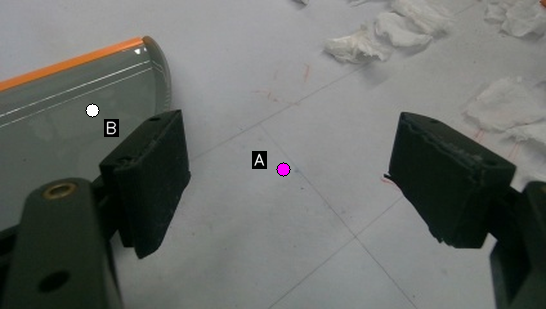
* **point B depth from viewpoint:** 18.7 cm
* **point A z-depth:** 17.3 cm
